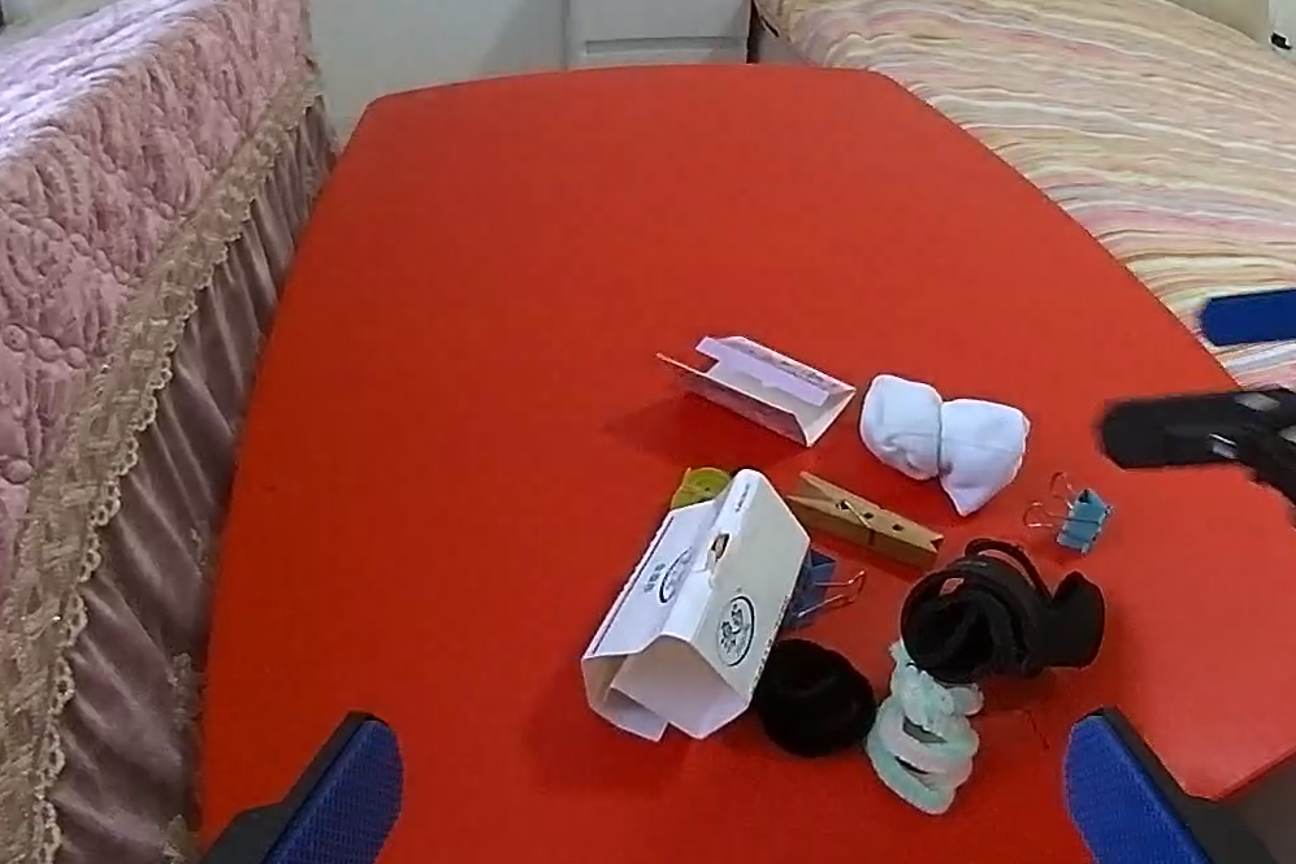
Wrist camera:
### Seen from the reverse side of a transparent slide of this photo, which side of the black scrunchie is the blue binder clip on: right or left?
left

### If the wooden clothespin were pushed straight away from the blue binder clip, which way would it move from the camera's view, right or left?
left

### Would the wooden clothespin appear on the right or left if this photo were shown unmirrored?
right

